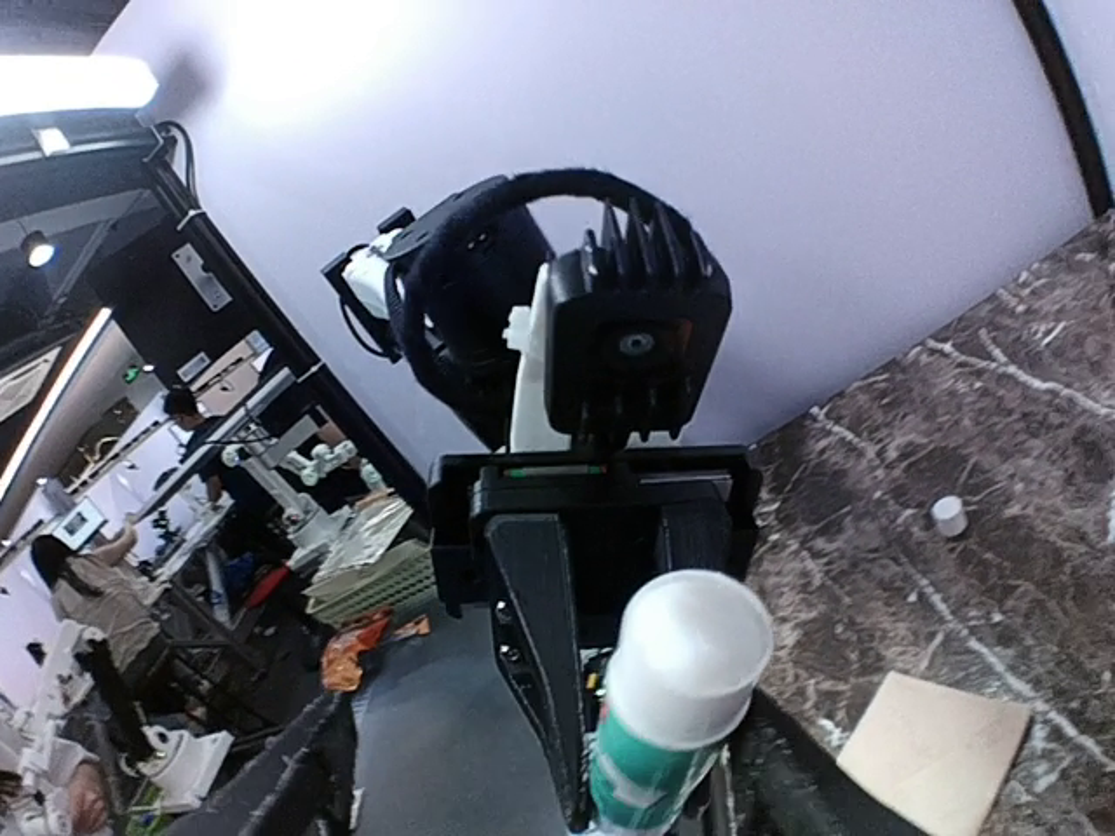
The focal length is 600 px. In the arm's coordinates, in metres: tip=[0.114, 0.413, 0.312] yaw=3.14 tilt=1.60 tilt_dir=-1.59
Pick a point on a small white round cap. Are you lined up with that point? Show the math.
Small white round cap: pixel (946, 514)
Going straight down, the gripper lands at: (599, 770)
Gap right in the image ≈ 0.183 m
Gap up in the image ≈ 0.255 m
Image right, in the arm's axes = (cos(yaw), sin(yaw)) = (cos(3.14), sin(3.14)) = (-1.000, 0.002)
Image up, in the arm's axes = (-sin(yaw), cos(yaw)) = (-0.002, -1.000)
Move = gap right × image right + gap up × image up = 0.183 × (-1.000, 0.002) + 0.255 × (-0.002, -1.000) = (-0.184, -0.255) m
New position = tip + move = (0.114, 0.413) + (-0.184, -0.255) = (-0.070, 0.158) m
Distance to move = √((-0.184)² + (-0.255)²) = 0.314 m
Lined up (within 0.02 m)? 0.314 ≥ 0.02, so no
